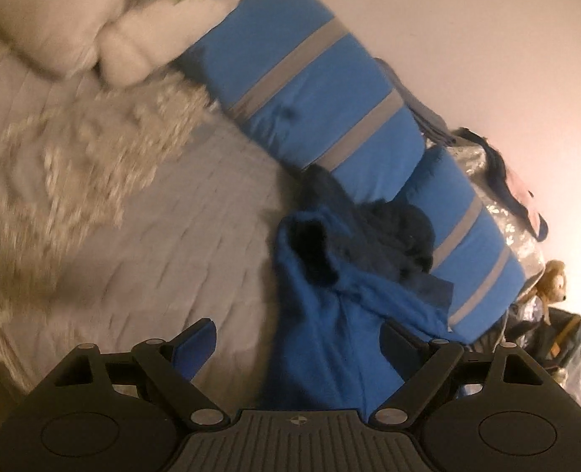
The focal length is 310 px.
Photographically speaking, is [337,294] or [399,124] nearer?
[337,294]

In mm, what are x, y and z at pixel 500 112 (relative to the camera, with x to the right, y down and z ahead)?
(729, -446, 849)

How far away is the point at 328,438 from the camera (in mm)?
52

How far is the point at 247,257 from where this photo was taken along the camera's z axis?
0.328 m

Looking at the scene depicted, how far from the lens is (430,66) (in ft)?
2.675

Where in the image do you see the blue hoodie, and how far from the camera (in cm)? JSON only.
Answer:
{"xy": [334, 309], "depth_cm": 34.5}

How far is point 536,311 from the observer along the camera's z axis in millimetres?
832

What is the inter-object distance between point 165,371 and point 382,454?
0.060 m

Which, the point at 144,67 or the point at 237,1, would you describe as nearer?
the point at 144,67

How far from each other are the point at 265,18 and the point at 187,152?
0.313 m

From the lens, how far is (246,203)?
16.06 inches

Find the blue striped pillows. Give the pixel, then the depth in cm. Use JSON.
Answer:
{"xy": [317, 100], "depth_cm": 54.6}

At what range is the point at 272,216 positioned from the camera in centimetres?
44.3

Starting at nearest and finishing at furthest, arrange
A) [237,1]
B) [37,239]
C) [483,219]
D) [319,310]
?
[37,239]
[319,310]
[237,1]
[483,219]

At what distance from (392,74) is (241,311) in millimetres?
766

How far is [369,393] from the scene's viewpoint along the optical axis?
0.287 metres

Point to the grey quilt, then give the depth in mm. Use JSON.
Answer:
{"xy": [162, 234], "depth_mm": 258}

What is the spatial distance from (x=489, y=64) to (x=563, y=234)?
2.677 feet

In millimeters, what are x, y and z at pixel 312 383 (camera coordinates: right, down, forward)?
(18, 119, 234)

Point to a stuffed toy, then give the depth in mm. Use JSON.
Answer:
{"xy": [554, 280], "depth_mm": 944}

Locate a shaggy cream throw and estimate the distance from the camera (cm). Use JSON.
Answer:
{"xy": [66, 175], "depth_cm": 20.2}

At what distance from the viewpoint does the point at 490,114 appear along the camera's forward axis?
0.857 m
